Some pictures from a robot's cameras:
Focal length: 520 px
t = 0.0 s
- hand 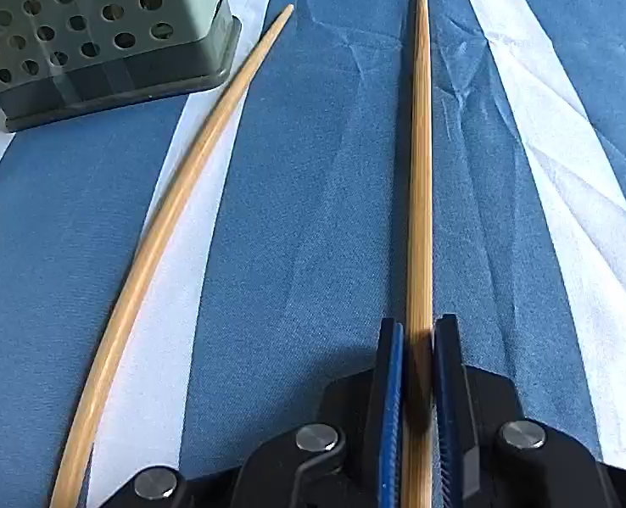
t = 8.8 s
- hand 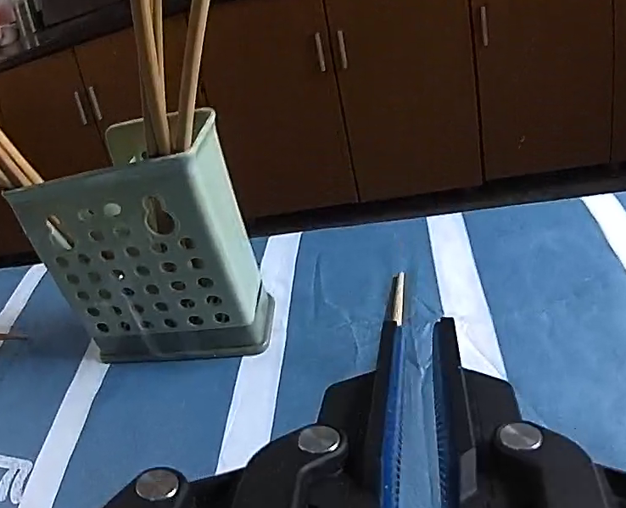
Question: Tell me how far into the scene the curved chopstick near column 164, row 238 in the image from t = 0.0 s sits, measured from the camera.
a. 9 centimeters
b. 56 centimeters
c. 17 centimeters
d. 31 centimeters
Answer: c. 17 centimeters

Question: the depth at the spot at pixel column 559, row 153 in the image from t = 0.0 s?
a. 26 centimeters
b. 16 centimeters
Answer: b. 16 centimeters

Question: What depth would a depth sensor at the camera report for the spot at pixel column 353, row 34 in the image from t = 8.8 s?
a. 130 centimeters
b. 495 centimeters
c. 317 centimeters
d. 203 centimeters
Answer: a. 130 centimeters

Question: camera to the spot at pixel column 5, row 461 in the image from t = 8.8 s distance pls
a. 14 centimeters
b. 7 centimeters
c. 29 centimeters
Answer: c. 29 centimeters

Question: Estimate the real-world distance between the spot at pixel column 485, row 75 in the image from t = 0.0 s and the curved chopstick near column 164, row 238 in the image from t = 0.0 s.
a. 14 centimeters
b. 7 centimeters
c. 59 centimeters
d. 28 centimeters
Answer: a. 14 centimeters

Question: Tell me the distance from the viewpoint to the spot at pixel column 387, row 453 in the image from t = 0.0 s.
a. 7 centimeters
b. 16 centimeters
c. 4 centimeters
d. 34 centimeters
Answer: a. 7 centimeters

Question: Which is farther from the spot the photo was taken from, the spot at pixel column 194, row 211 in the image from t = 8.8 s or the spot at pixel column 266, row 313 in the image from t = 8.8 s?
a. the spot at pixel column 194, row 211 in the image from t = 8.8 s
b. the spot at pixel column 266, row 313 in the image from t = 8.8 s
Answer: b. the spot at pixel column 266, row 313 in the image from t = 8.8 s

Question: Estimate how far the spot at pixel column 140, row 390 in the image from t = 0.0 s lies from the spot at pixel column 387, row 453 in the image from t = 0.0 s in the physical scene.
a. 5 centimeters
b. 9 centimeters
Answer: b. 9 centimeters

